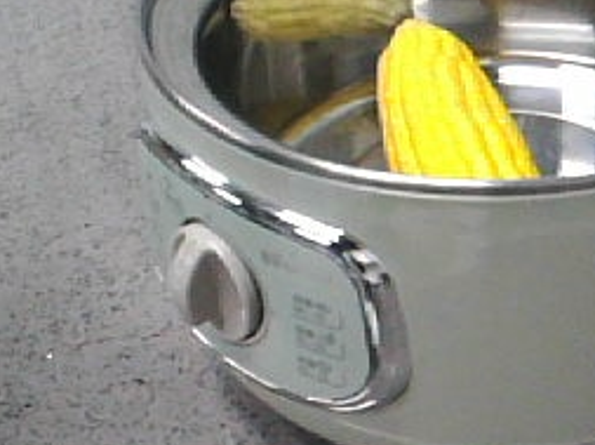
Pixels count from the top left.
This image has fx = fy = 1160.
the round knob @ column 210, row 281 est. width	0.036 meters
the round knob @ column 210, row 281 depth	0.354 meters
